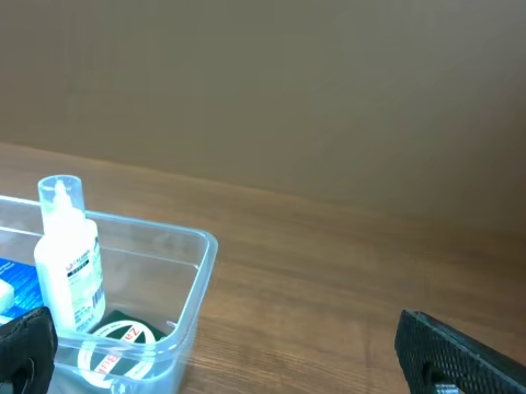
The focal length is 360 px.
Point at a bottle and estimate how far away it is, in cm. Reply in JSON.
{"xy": [67, 250], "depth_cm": 26.4}
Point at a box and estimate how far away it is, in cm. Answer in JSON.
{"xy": [157, 253], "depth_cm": 31.6}
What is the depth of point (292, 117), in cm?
55.6
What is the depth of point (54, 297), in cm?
26.6
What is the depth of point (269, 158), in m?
0.60
